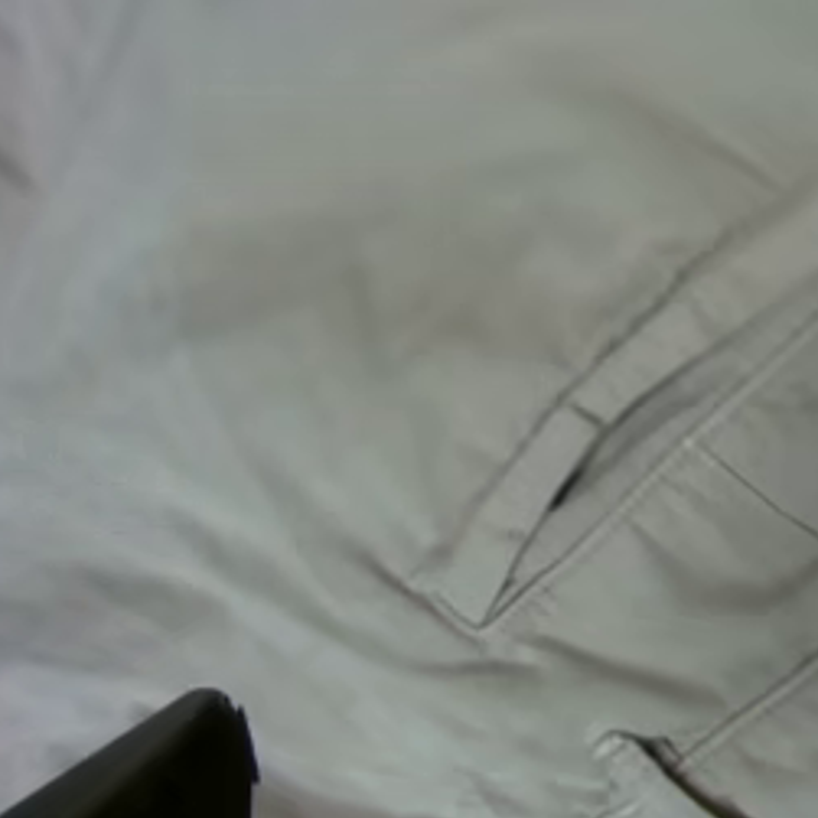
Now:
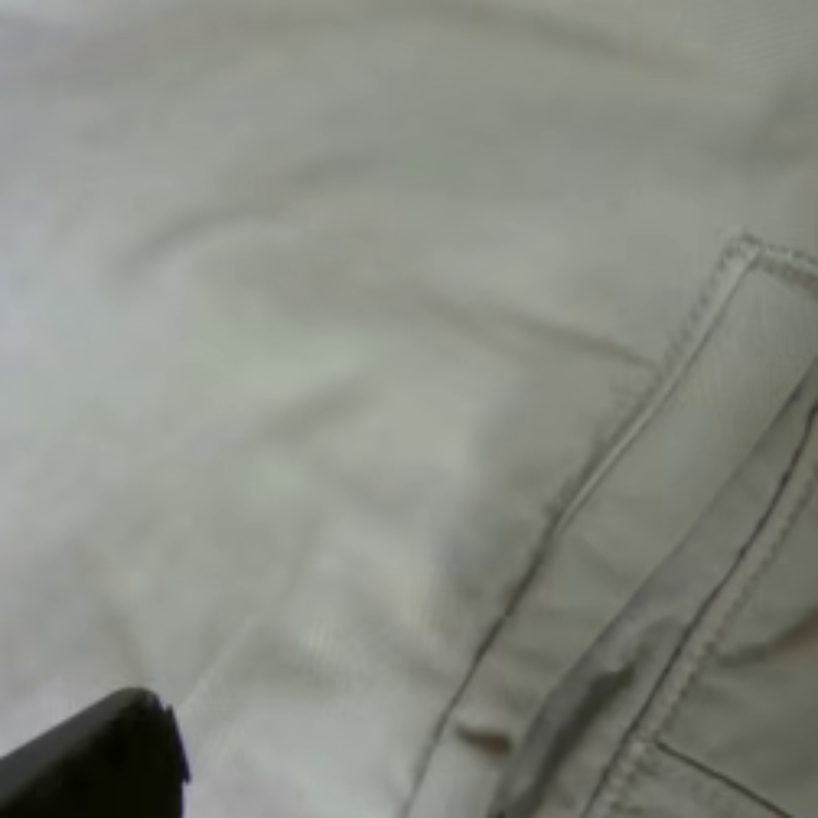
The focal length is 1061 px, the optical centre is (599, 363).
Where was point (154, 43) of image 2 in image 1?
out of view
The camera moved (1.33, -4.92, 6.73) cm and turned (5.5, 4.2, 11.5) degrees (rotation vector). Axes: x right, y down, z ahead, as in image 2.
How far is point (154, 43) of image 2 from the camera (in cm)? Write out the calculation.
Match in image 1: out of view, so can't triangulate
Estimated depth ≈ 17.2 cm
